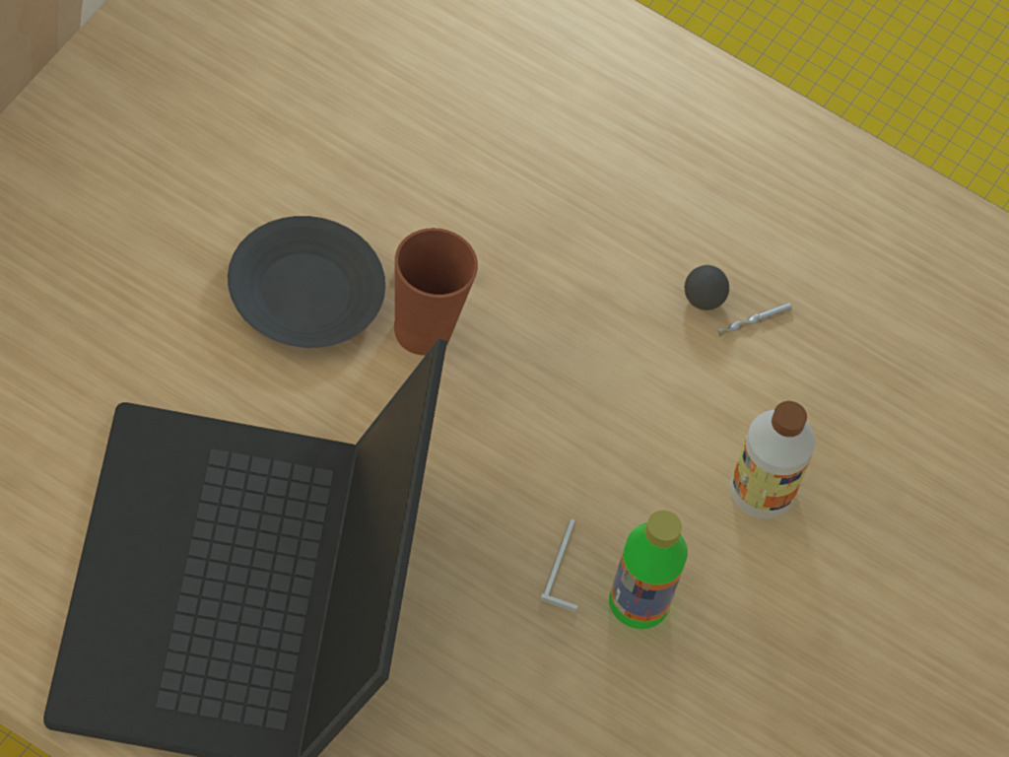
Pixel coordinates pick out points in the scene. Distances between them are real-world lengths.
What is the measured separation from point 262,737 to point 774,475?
0.516 m

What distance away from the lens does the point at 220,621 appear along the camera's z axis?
3.059 meters

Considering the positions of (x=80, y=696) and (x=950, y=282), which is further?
(x=950, y=282)

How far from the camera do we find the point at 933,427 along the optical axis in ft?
10.747

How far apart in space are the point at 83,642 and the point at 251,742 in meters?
0.172

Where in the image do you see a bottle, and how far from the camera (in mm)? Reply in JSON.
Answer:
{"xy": [773, 461], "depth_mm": 3121}

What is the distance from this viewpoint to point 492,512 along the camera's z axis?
3.166 m

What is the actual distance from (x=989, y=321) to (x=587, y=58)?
47.3 cm

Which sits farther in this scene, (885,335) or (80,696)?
(885,335)

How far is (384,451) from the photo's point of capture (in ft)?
10.035

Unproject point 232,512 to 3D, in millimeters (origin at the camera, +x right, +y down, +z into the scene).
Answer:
(-242, 118, 3117)

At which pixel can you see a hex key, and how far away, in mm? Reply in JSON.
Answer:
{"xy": [556, 571], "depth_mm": 3135}

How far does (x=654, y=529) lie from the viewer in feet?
9.897

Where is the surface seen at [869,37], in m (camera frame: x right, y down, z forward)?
(0.448, -0.418, 4.313)

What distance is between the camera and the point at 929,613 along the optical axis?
3168 millimetres

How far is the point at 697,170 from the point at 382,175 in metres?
0.307

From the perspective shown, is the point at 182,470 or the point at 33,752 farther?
the point at 33,752

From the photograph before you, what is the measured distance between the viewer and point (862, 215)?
3396 millimetres

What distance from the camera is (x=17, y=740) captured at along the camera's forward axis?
3666 mm
